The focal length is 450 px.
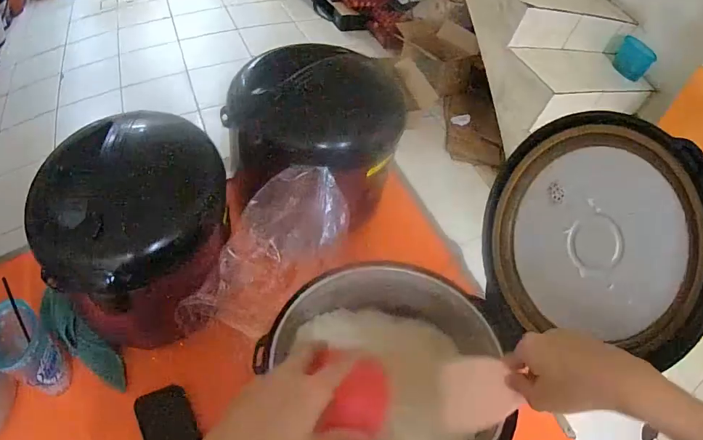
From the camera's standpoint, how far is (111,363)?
0.530m

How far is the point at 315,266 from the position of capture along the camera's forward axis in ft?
1.838

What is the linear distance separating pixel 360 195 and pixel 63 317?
1.521ft

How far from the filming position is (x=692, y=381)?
1.952 metres

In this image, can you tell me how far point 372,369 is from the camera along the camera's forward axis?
1.175 ft

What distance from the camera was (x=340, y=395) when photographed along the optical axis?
0.322 metres

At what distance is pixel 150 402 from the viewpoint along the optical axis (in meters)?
0.525

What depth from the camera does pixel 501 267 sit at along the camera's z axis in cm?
46.7

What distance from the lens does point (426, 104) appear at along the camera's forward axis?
7.371 ft

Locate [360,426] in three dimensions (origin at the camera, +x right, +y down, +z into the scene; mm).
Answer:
(4, 161, 324)

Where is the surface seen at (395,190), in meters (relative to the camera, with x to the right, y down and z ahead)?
(0.081, -0.054, 0.828)

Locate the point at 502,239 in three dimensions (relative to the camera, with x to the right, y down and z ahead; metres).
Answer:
(0.165, 0.020, 0.471)

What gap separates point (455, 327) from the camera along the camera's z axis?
0.482m

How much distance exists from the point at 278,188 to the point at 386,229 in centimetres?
25.6
